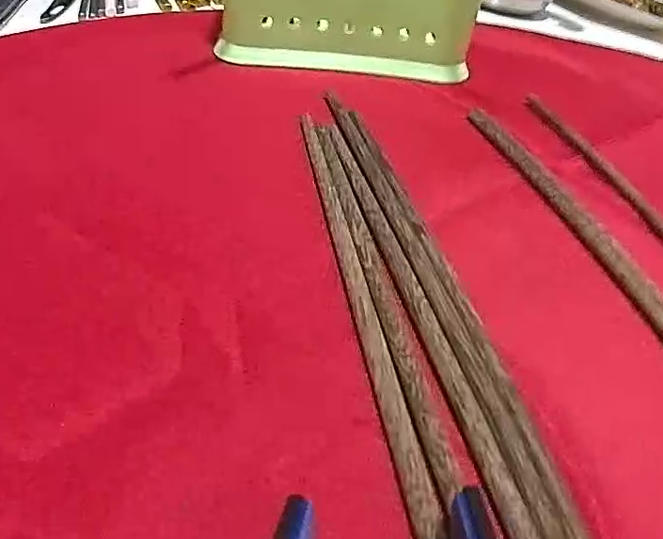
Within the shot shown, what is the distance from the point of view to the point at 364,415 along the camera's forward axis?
0.15 meters

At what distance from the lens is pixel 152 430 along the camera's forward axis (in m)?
0.14

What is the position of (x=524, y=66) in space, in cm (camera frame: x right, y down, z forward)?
(12.0, -13.5, 34.6)

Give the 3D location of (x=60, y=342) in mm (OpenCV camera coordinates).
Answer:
(-79, 18, 155)

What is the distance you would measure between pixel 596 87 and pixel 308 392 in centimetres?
30.4

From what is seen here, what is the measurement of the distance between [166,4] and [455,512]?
1.276 feet

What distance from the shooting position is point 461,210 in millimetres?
219

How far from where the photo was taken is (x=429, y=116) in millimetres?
272

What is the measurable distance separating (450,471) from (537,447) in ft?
0.08

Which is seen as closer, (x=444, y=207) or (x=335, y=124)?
(x=444, y=207)

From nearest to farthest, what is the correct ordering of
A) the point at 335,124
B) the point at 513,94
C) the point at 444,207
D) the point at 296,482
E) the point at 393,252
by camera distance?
the point at 296,482, the point at 393,252, the point at 444,207, the point at 335,124, the point at 513,94

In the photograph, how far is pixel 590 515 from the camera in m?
0.13

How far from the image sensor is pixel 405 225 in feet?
0.66

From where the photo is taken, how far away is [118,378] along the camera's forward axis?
148 millimetres

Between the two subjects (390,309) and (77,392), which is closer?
(77,392)

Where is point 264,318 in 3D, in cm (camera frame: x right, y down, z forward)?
(-1.9, 1.4, 16.8)

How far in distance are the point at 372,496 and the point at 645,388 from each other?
3.87 inches

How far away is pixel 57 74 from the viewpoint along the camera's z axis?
0.28 meters

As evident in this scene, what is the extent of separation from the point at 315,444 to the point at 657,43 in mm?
567

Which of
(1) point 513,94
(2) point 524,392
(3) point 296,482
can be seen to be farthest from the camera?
(1) point 513,94

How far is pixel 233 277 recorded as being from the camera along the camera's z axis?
0.18 m

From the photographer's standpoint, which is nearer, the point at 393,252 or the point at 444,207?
the point at 393,252

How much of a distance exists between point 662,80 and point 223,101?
343 mm
